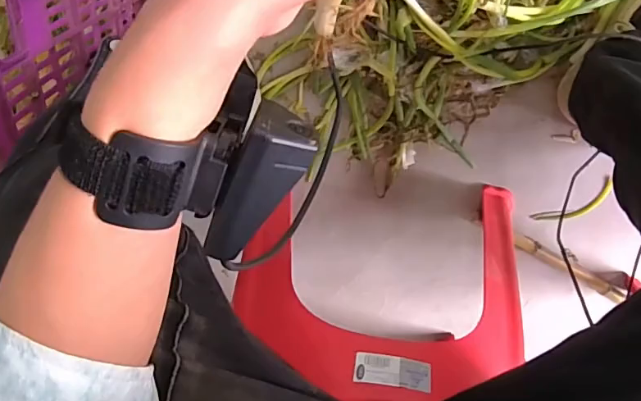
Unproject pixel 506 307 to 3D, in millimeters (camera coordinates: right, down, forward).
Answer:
(236, 132, 599)

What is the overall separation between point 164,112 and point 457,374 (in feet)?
1.371

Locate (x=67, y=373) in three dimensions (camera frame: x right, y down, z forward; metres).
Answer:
(-0.110, 0.070, 0.188)

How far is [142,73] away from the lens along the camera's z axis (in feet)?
0.518

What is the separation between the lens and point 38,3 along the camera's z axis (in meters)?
0.449

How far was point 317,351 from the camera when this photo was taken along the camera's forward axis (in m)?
0.477

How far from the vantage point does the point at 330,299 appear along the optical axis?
0.966 meters

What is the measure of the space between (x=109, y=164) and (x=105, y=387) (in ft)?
0.343

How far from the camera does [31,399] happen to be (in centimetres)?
18.0

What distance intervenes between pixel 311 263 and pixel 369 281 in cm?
11.6

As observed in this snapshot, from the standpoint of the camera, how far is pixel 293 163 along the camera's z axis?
21.0 centimetres

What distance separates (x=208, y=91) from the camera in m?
0.179

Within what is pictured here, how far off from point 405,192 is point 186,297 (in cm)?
57.0

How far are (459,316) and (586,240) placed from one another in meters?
0.293

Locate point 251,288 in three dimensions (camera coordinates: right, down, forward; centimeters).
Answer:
(-8.2, 10.2, 58.2)

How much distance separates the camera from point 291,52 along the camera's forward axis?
0.728m

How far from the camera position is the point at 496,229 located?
0.711m

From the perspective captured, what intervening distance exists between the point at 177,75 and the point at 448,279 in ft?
2.720
